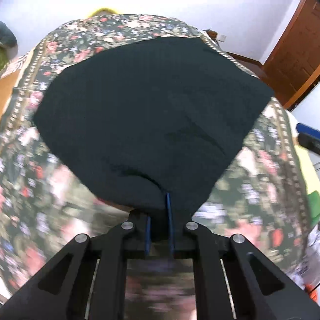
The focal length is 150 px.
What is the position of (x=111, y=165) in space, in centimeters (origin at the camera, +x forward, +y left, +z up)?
(13.7, 4.6, -0.5)

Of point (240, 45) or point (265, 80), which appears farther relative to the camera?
point (265, 80)

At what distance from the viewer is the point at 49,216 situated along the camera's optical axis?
134 mm

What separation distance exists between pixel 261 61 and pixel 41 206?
2681mm

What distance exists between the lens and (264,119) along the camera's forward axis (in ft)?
0.88

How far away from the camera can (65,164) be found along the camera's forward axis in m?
0.16

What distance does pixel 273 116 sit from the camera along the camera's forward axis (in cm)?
27.4

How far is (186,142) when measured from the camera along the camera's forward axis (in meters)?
0.16

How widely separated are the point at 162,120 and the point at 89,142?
85 mm

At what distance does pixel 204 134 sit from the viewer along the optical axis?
170mm

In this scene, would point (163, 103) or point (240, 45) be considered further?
point (240, 45)

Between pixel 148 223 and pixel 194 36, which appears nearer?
pixel 148 223

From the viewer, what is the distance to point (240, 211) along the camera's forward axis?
0.15 meters

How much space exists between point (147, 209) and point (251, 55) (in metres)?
2.43

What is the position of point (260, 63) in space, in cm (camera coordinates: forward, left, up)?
(157.1, -153.4, 147.8)

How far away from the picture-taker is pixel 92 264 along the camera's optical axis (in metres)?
0.06

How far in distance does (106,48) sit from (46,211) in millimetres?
449
